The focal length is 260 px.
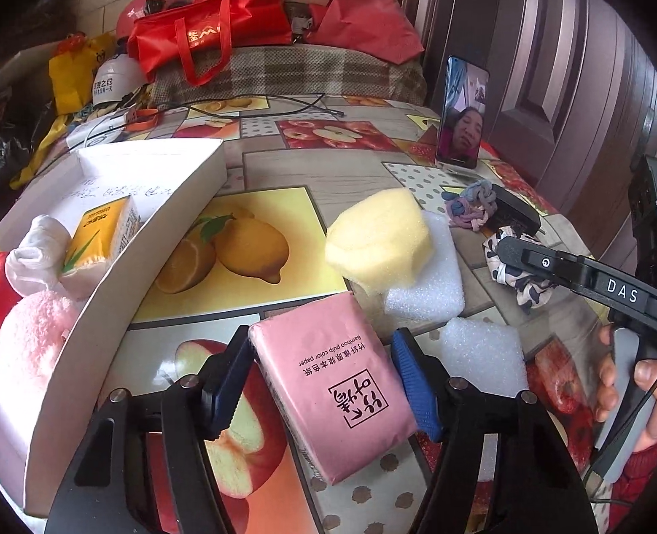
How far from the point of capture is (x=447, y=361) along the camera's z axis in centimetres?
13.0

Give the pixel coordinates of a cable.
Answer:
(270, 115)

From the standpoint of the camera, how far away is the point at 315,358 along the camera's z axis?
0.094 metres

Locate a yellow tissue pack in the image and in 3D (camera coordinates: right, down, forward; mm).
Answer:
(100, 229), at (-149, -25, 120)

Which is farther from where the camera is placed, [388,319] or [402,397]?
[388,319]

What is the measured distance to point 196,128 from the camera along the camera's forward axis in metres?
0.318

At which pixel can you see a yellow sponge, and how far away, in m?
(377,242), 0.125 m

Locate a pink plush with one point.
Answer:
(26, 343)

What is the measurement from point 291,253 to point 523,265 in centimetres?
15.8

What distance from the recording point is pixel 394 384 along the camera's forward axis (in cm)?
9.3

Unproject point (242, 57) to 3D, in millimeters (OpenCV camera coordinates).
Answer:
(-200, -500, 443)

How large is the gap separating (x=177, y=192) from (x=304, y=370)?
0.134 m

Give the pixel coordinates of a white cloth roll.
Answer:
[39,250]

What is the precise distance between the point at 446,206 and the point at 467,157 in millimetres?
149

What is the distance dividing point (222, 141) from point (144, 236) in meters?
0.116

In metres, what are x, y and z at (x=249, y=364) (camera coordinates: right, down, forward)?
(-0.032, 0.040, 0.099)

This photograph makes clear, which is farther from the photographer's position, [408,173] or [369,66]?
[369,66]

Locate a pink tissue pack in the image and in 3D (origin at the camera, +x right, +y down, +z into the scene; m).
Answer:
[335, 381], at (0.003, 0.042, 0.090)

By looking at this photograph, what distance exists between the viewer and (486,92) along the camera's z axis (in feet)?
0.837

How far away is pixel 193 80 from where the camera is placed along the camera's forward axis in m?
0.432

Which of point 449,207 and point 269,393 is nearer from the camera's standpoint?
point 269,393

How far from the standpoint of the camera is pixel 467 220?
21.5 centimetres

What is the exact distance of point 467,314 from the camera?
0.514 feet
